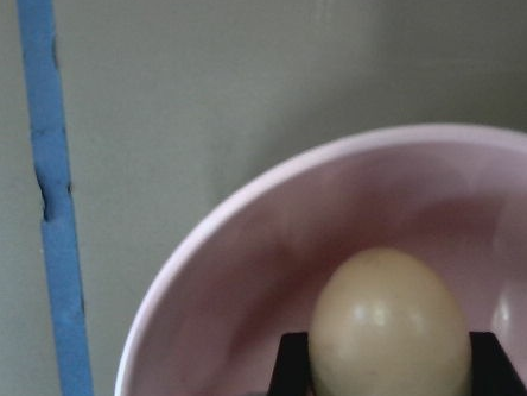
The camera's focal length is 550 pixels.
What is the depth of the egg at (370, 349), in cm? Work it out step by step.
Real size ≈ 4.1 cm
Edge pixels: (309, 349), (469, 349)
Size in the image = 469 - 309 = 160 px
Distance from the camera = focal length * real size / size in the image = 550 * 4.1 / 160 = 14.1 cm
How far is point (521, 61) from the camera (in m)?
0.159
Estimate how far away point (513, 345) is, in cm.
16.2
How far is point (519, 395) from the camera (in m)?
0.121
